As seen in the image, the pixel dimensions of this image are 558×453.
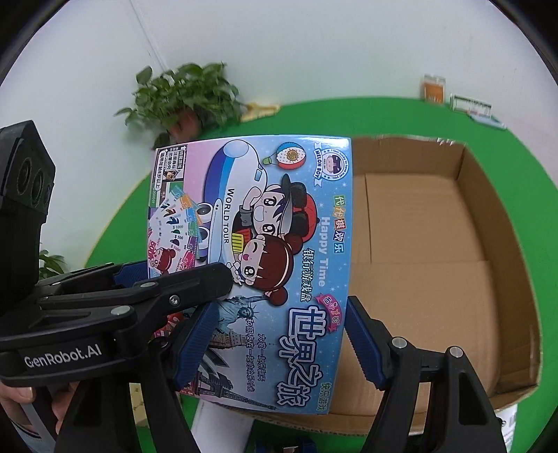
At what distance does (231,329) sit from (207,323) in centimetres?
2.3

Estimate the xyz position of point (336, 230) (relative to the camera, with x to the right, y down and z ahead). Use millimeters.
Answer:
(30, -6, 108)

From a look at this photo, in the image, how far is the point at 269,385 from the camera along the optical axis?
0.369 ft

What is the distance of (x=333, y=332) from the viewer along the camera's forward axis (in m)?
0.108

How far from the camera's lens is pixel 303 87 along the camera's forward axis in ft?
1.923

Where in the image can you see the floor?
(545, 278)

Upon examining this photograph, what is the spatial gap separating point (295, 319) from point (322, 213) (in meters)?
0.058

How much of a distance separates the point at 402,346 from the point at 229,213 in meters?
0.107

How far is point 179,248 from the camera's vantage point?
0.385ft

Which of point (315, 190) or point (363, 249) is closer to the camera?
point (315, 190)

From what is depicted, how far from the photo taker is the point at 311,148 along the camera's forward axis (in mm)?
109

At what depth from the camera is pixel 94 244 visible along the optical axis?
0.537 meters

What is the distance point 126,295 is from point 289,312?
81 millimetres

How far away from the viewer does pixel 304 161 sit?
109 mm

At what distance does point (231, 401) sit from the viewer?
0.114 m

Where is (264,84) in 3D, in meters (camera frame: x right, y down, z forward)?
(-0.050, -0.553, 0.608)

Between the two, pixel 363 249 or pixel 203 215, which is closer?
pixel 203 215

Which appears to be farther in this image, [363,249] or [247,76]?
[247,76]
